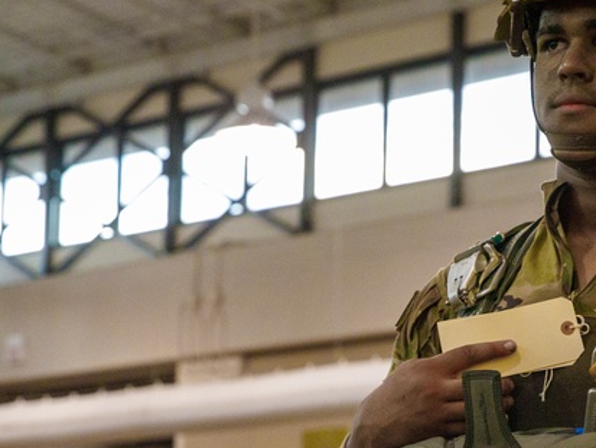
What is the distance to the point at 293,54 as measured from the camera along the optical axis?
23.2m

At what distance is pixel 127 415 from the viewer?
67.6 ft

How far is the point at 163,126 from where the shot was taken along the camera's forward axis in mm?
24584

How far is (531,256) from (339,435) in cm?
1758

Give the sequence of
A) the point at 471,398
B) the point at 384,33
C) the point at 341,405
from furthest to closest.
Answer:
1. the point at 384,33
2. the point at 341,405
3. the point at 471,398

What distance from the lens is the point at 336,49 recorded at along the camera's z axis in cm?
2285

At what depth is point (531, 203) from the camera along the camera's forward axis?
18.5m

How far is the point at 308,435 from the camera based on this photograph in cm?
2103

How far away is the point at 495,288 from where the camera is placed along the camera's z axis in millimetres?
2889

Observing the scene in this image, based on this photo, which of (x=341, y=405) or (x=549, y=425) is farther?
(x=341, y=405)

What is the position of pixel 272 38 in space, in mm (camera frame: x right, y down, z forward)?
(-340, -2431, 23428)

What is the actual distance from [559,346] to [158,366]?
824 inches

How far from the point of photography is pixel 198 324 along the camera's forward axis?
2252 centimetres

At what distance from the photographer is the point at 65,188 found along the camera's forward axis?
25.7 metres

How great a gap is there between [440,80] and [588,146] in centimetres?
1903

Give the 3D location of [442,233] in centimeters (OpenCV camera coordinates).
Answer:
(162, 11, 2007)

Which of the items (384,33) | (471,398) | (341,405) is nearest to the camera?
(471,398)

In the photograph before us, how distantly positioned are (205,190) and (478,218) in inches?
213

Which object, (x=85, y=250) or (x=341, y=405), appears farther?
(x=85, y=250)

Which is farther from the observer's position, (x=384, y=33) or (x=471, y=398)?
(x=384, y=33)

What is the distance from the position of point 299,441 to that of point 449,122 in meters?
4.23

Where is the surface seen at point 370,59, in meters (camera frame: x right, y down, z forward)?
(0.91, -2.06, 22.47)

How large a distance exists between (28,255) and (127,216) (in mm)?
1981
